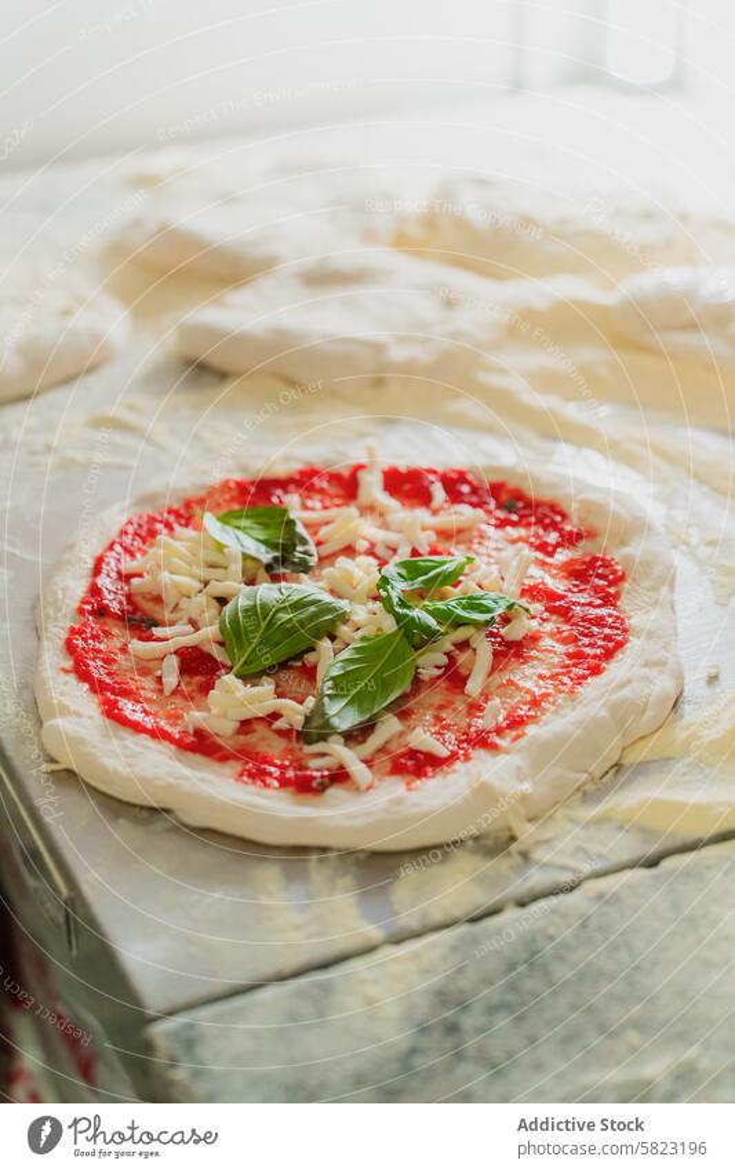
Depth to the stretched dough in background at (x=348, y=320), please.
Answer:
I'd estimate 128.9 cm.
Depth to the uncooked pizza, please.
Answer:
I'd estimate 94.8 cm.
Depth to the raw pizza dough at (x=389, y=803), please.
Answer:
I'd estimate 90.1 cm.
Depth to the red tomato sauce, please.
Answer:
I'd estimate 95.3 cm.
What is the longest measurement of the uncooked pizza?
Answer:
30.1 cm end to end.
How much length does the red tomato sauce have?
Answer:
Roughly 26.7 cm at its longest.
